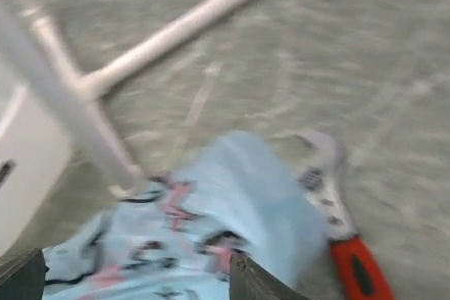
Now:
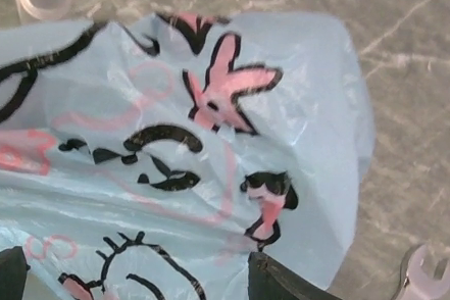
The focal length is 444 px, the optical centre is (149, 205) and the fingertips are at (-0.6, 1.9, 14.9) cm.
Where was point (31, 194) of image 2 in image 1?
[118, 293]
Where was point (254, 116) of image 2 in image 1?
[190, 209]
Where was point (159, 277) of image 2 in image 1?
out of view
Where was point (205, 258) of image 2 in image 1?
[195, 287]
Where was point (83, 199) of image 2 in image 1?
[137, 287]
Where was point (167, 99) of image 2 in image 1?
[145, 228]
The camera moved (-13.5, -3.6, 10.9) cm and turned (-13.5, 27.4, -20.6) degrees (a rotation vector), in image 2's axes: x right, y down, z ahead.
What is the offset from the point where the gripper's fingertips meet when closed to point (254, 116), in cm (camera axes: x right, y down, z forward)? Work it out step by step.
In image 1: (190, 209)
Lens distortion: small
Corrected for the turn = (190, 209) rotated by (13.5, -27.4, 20.6) degrees = (-13, 74)
Disparity in x = -13 - 254 = -267 px
Pixels from centre = -13 - 149 = -162 px
Depth = (focal length × move right - pixels from centre × move ahead) / disparity = (444 × (-13.5) - (-162) × 10.9) / (-267) = (-5994 - (-1765.8)) / (-267) = -4228.2 / (-267) = 15.8 cm
Right of the camera = (x - centre x) × depth / focal length = (254 - 149) × 15.8 / 444 = 3.7 cm
Down from the camera = (y - centre y) × depth / focal length = (116 - 205) × 15.8 / 444 = -3.2 cm
Offset = (right, down, depth) - fingertips = (3.7, -3.2, 15.8) - (-0.6, 1.9, 14.9) = (4.3, -5.1, 0.9) cm
If I closed now, would that point be between the fingertips? no
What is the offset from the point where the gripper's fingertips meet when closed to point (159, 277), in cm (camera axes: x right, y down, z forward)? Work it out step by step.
In image 1: out of view, so can't triangulate
Estimated depth ≈ 16.1 cm
Right of the camera = (x - centre x) × depth / focal length = (159 - 149) × 16.1 / 444 = 0.4 cm
Down from the camera = (y - centre y) × depth / focal length = (277 - 205) × 16.1 / 444 = 2.6 cm
Offset = (right, down, depth) - fingertips = (0.4, 2.6, 16.1) - (-0.6, 1.9, 14.9) = (1.0, 0.7, 1.2) cm
If I closed now, would that point be between the fingertips? maybe
